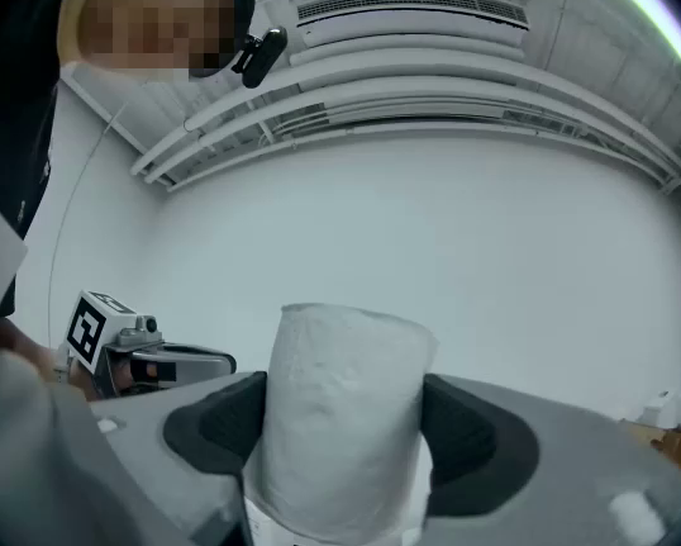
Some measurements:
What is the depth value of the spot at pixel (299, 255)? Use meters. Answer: 0.934 m
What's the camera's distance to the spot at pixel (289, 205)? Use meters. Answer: 1.067 m
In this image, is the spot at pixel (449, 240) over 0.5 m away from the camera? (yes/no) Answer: yes
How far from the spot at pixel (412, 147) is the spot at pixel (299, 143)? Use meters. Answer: 0.807 m
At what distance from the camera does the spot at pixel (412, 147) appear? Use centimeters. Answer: 105.7 cm
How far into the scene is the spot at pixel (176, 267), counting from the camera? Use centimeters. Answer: 115.1 cm
